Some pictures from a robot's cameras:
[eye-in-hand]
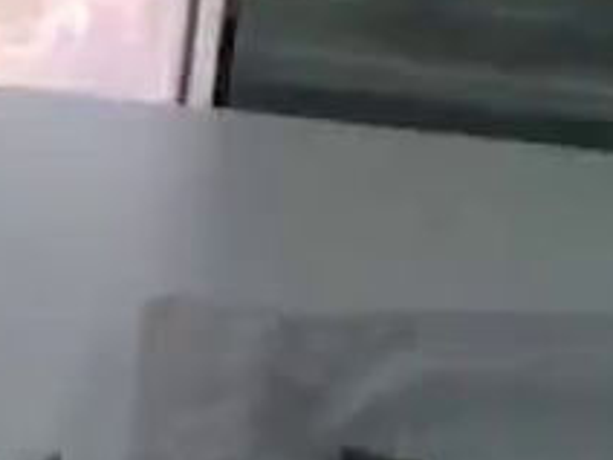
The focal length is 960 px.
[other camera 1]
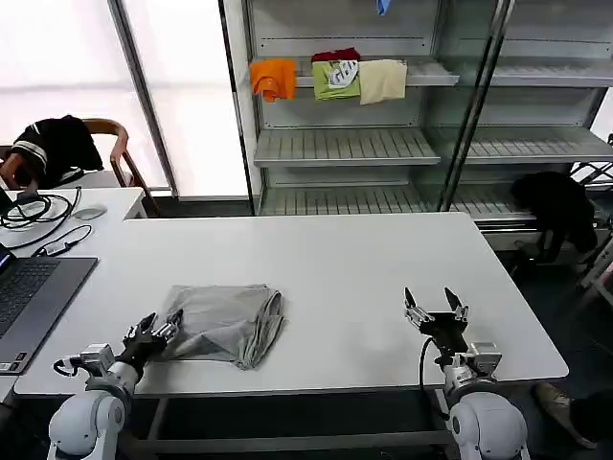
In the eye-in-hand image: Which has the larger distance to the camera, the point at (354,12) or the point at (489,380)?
The point at (354,12)
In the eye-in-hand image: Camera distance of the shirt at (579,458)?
Around 284 mm
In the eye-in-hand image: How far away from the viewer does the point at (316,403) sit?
Around 278 mm
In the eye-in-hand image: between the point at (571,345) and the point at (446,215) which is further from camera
The point at (446,215)
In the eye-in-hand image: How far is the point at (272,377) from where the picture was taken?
Around 289 mm
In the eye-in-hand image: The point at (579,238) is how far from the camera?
Around 479 mm
